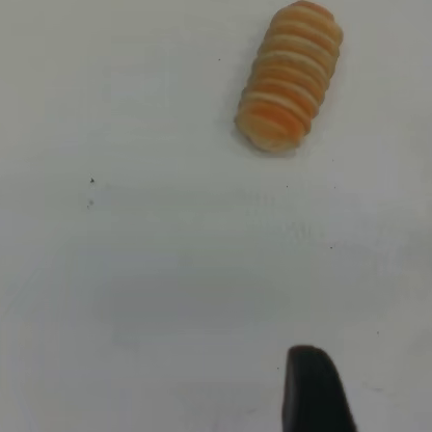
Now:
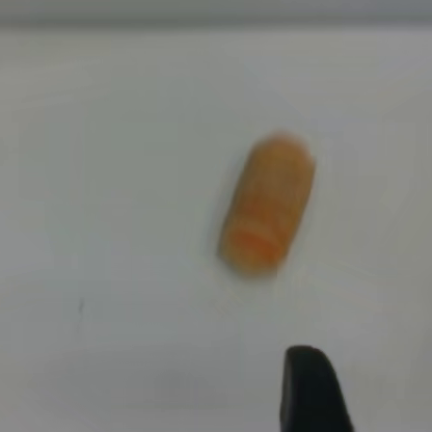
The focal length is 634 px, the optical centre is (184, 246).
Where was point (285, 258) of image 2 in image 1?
[306, 134]
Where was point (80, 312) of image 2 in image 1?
[91, 191]
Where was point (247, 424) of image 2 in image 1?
[263, 303]
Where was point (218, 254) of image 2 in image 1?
[235, 132]
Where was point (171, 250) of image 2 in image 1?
[186, 128]
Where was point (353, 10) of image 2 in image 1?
out of view
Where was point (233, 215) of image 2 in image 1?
[252, 88]
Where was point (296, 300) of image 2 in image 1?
[317, 180]
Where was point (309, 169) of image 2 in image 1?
[337, 37]
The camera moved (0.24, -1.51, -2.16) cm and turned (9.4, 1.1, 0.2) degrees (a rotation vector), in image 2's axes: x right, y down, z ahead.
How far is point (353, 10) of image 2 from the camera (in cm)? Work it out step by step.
In image 1: out of view, so can't triangulate
Estimated depth ≈ 74.3 cm
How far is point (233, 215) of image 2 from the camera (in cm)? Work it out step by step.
In image 1: (252, 88)
Lens distortion: small
Corrected for the turn = (252, 88) rotated by (-9.4, -1.1, -0.2) degrees = (238, 195)
Disparity in y = 195 - 215 = -20 px
Pixels from centre = 195 - 246 = -51 px
Depth = (focal length * move down - pixels from centre * move ahead) / disparity = (634 * (-1.51) - (-51) * (-2.16)) / (-20) = (-957.34 - 110.16) / (-20) = -1067.5 / (-20) = 53.4 cm
